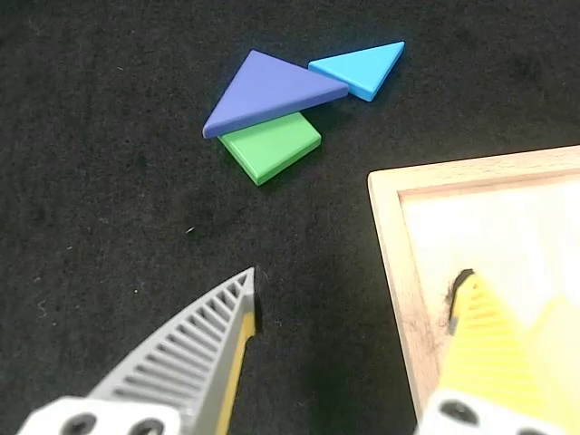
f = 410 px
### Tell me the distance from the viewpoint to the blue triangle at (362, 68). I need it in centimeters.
18.8 centimeters

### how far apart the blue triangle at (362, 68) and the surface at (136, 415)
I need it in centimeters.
16.6 centimeters

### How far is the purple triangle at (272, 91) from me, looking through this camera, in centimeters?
17.5 centimeters

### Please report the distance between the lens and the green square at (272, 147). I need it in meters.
0.176 meters

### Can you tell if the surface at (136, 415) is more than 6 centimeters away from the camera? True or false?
true

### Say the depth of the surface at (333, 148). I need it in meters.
0.184 meters

